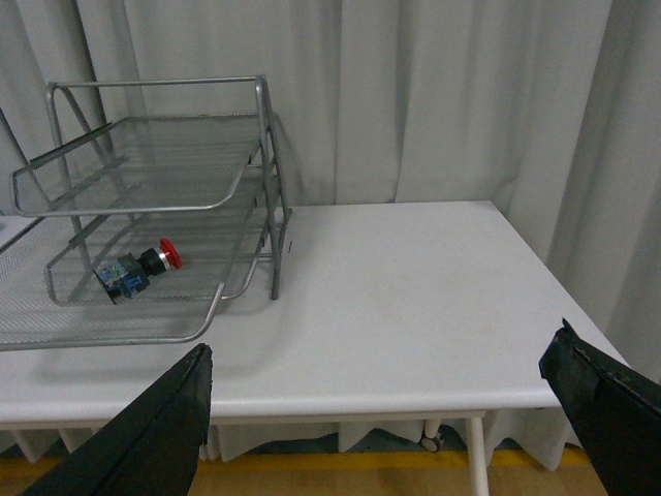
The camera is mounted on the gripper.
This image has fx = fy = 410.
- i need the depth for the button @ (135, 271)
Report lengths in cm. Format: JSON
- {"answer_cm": 46}
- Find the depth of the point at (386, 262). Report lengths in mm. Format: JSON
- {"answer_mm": 598}
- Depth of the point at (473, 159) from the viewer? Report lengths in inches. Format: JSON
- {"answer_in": 28}
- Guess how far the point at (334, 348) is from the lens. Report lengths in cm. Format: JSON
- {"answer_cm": 46}
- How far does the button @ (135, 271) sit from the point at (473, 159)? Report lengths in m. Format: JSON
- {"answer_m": 0.56}
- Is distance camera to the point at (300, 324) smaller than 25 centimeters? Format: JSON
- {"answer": false}
